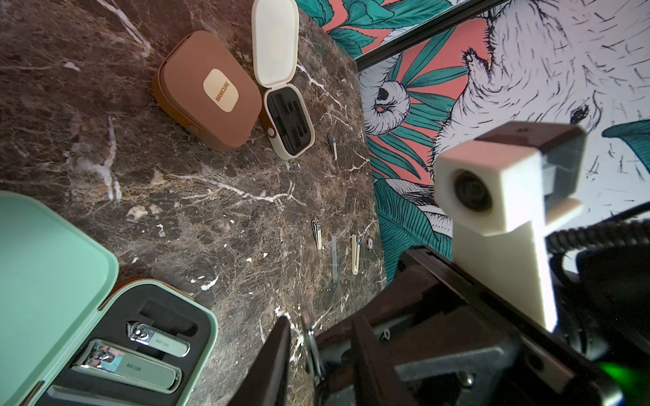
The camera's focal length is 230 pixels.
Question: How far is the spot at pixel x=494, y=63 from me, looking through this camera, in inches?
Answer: 23.0 inches from the camera.

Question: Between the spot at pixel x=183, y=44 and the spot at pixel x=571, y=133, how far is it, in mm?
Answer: ~311 millimeters

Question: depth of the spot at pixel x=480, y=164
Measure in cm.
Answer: 8.5 centimeters or so.

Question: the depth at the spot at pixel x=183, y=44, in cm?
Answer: Estimated at 23.9 centimeters.

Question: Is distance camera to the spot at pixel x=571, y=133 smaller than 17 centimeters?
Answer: yep

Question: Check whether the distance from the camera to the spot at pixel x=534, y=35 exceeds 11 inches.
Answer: yep

